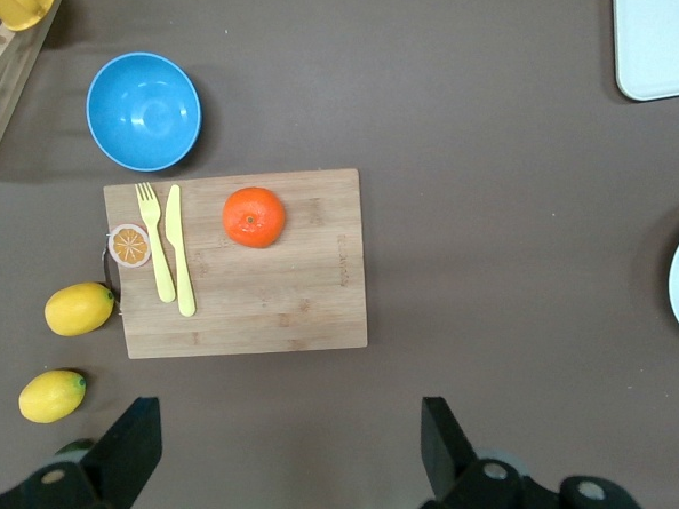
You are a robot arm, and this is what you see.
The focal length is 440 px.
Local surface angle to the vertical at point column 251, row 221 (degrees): 86 deg
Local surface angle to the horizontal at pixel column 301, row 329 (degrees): 0 deg
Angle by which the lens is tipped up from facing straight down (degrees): 11 deg
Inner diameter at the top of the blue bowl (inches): 4.9 inches
